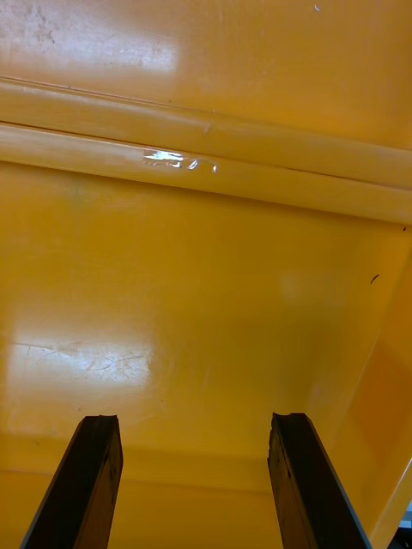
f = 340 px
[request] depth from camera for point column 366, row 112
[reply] Depth: 19.6 cm.
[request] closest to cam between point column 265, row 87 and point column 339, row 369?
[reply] Point column 265, row 87, I think.
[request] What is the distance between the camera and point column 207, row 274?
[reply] Around 22.9 cm.
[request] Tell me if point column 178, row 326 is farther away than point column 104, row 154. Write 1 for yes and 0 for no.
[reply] 1
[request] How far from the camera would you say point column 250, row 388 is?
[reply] About 26.3 cm.
